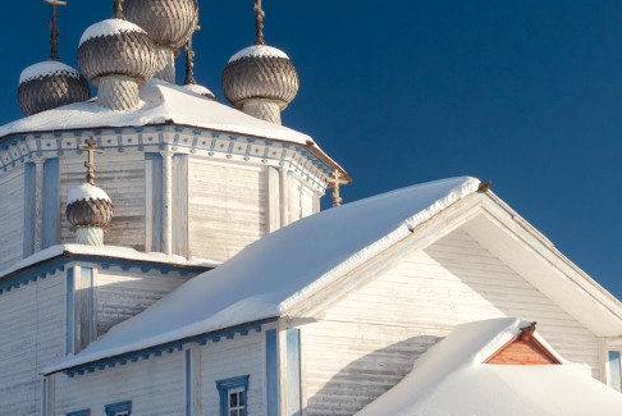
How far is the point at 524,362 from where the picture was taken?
24.5 meters

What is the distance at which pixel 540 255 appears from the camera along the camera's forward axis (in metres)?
26.2

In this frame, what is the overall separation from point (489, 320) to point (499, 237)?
1.62 m

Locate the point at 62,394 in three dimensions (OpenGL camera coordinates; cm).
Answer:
(-487, -366, -2939)

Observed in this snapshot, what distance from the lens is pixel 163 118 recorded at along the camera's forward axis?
31501 millimetres

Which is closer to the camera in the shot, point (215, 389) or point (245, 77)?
point (215, 389)

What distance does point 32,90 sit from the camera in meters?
34.8

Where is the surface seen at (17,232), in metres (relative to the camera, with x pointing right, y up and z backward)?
(-6.31, -0.52, -32.34)

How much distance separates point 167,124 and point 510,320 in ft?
32.0

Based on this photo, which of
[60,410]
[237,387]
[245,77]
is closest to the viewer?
[237,387]

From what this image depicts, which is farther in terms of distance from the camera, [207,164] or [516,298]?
[207,164]

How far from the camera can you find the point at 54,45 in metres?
36.1

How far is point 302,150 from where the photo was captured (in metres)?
33.1

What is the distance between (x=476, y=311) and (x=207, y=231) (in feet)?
24.1

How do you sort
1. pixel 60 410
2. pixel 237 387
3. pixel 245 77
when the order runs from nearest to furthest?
pixel 237 387
pixel 60 410
pixel 245 77

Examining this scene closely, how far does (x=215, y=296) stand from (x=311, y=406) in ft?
13.0

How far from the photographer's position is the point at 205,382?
1002 inches

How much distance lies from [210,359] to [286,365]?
2.22 meters

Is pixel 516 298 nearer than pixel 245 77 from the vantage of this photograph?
Yes

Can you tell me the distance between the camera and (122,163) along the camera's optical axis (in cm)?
3179

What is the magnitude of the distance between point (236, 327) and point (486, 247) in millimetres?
5413

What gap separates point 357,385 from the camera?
24.6 metres

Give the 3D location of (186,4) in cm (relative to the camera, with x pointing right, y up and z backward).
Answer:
(-299, 487, -3604)
